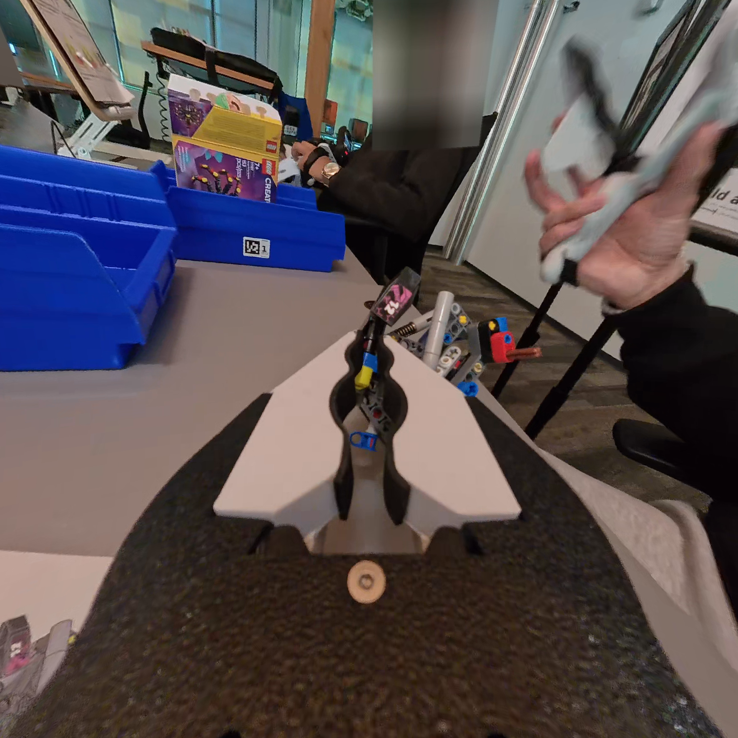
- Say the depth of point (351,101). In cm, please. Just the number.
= 495.0
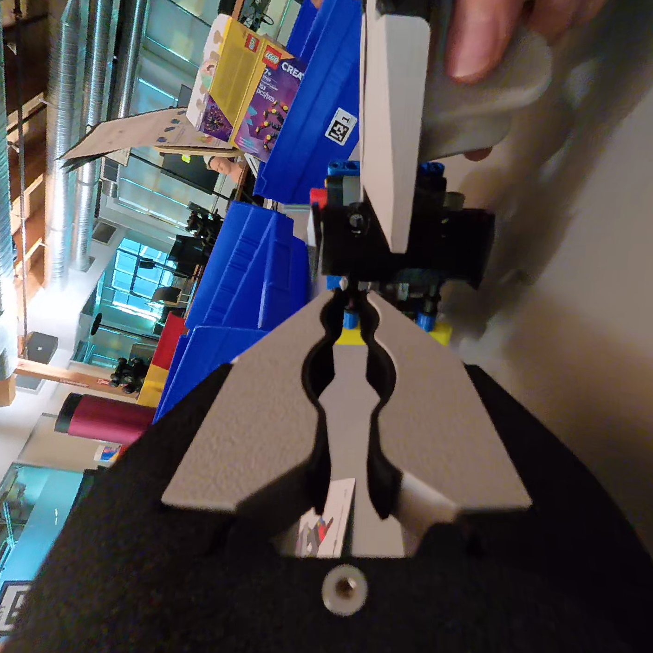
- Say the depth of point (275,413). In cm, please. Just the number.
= 8.2
